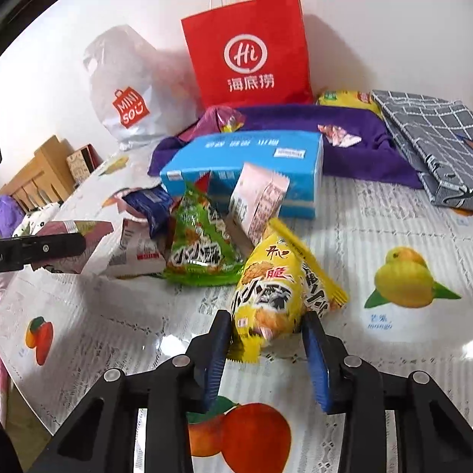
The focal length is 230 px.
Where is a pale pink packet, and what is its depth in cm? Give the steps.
Position in the image: (258, 200)
Edge pixels: (244, 232), (268, 169)
Apparent span = √((268 − 244)² + (232 − 169)²) = 67 px
Physical span ≈ 5.4 cm
Depth = focal length × physical span / apparent span = 230 × 5.4 / 67 = 18.5 cm
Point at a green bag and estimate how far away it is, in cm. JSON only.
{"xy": [198, 242], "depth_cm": 17.0}
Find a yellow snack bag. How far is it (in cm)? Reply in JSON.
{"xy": [281, 291], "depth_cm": 10.5}
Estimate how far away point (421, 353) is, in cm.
12.0
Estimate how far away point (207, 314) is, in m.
0.162
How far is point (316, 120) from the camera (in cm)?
37.1
